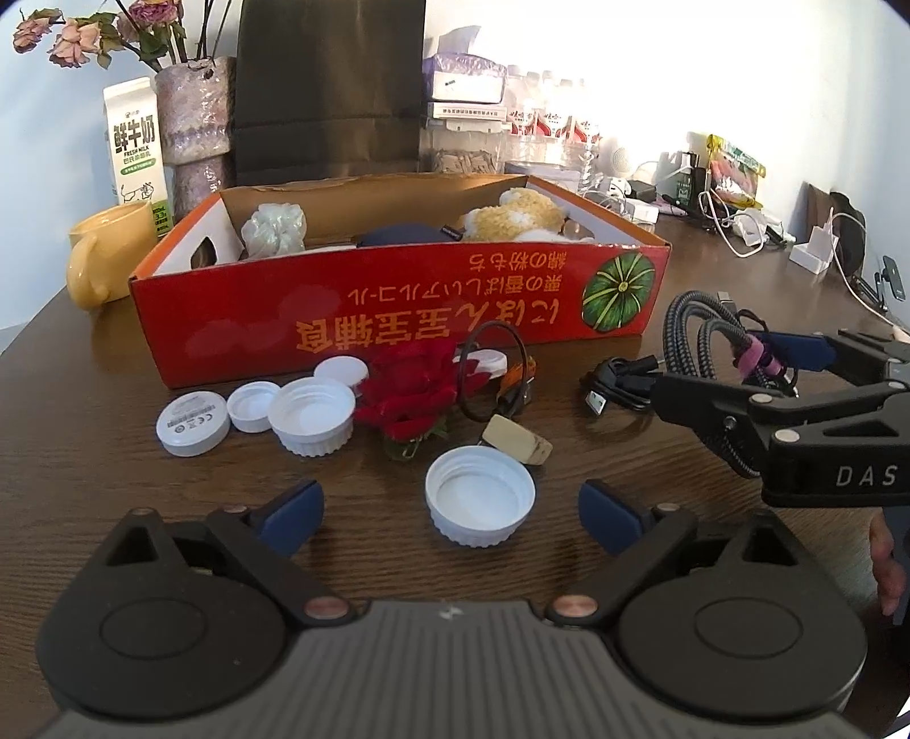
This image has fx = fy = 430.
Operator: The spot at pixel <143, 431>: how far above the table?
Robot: Approx. 0.0 inches.
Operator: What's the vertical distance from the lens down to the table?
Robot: Approx. 5.6 inches.
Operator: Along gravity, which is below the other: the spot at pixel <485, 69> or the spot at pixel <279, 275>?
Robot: The spot at pixel <279, 275>.
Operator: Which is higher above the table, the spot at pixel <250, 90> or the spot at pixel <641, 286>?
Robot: The spot at pixel <250, 90>.
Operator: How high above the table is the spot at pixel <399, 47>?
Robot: Approx. 8.9 inches.
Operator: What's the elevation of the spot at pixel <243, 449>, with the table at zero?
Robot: Approx. 0.0 inches.
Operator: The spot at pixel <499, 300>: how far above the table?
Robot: Approx. 1.4 inches.
